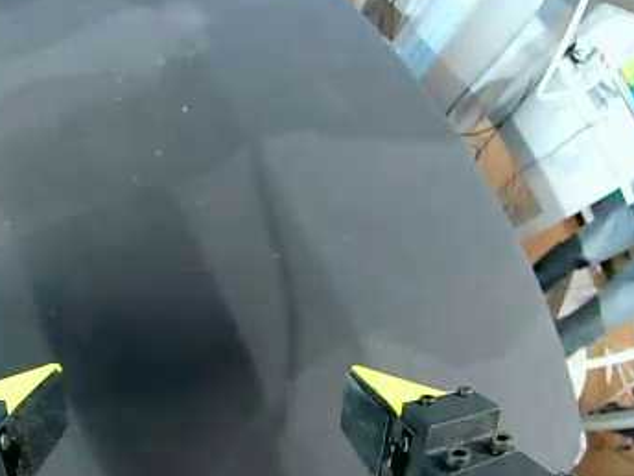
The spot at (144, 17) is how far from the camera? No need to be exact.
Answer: 394 mm
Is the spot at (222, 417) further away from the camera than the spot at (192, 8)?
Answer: no
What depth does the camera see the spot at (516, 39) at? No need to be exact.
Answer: 658 mm
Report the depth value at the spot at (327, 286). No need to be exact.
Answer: 361 mm
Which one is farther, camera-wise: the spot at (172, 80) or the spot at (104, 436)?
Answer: the spot at (172, 80)
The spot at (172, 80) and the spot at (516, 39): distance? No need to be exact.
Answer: 691 mm
